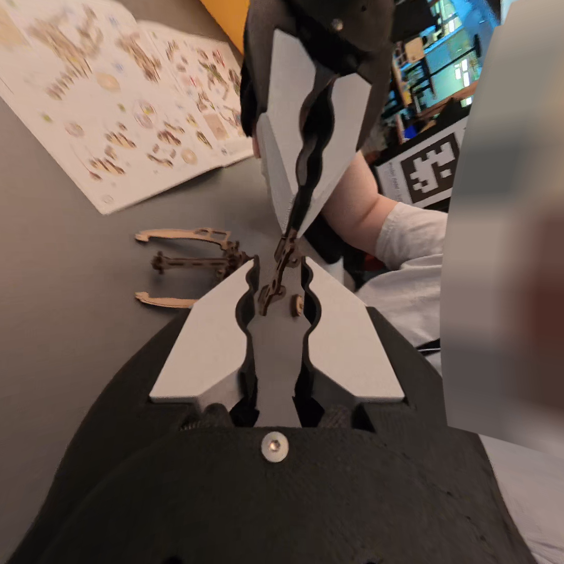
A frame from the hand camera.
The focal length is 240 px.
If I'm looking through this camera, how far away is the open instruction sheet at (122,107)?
About 19.1 cm.
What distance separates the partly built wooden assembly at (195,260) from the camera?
About 18.7 cm.
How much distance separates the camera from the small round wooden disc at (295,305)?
About 31.7 cm.
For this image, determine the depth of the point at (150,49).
About 22.1 cm.
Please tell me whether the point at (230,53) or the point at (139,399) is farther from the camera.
The point at (230,53).
